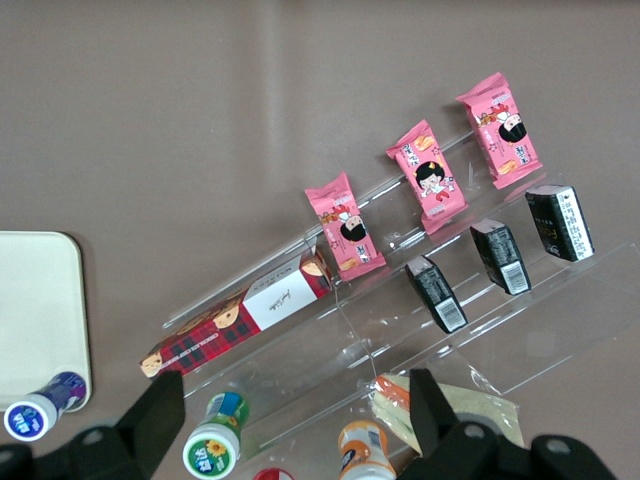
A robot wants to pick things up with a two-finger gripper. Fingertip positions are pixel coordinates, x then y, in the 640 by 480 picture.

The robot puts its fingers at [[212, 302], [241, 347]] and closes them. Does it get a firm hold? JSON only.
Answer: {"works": true}

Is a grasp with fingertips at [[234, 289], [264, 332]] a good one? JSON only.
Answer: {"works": true}

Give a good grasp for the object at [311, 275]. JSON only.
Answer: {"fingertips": [[224, 295], [253, 338]]}

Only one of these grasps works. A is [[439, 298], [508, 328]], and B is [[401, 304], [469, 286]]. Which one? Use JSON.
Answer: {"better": "B", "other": "finger_hits_object"}

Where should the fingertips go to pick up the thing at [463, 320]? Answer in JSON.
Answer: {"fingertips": [[412, 304], [454, 280]]}

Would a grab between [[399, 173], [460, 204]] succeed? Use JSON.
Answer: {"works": false, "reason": "finger_hits_object"}

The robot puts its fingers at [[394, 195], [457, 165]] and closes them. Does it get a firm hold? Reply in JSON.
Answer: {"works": true}

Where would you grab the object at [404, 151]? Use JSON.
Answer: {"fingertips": [[399, 191], [449, 164]]}

